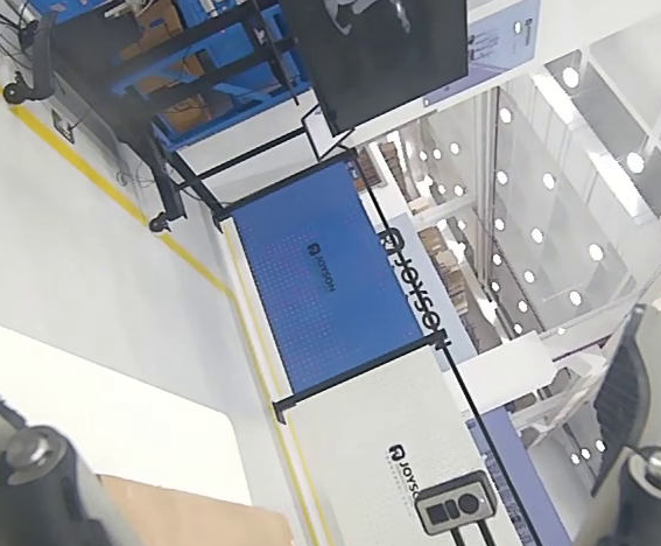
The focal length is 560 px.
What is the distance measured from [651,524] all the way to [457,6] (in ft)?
9.360

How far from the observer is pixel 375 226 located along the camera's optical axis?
388.8 cm

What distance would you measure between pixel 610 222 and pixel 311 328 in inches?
157.87

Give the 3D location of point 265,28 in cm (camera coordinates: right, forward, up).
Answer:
(-28.1, 244.7, 105.5)

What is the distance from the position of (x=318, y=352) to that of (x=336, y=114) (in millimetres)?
1458

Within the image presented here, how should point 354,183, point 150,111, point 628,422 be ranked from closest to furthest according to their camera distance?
point 628,422 < point 150,111 < point 354,183

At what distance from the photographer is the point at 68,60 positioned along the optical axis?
229.4 centimetres

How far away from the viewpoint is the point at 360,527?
3074 millimetres

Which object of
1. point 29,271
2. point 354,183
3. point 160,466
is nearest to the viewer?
point 160,466

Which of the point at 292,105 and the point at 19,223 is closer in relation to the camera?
the point at 19,223

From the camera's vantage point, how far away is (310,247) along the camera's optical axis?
384.4 cm

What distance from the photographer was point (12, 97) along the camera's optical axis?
6.557 feet

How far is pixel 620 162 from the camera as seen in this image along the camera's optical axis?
19.001ft

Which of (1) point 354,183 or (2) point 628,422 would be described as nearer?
(2) point 628,422

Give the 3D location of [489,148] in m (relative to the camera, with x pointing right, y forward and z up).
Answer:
(1.826, 6.380, 1.431)

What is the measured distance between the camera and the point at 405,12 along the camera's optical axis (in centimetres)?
249.1

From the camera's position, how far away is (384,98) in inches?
115.40

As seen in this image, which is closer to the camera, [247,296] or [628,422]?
[628,422]

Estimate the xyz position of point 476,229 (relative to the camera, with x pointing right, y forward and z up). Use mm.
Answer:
(1762, 6696, 528)

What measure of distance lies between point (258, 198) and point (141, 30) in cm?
181.9

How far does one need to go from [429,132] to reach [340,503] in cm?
437.8

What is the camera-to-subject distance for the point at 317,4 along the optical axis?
2294 millimetres

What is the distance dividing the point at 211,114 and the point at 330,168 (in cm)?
98.5
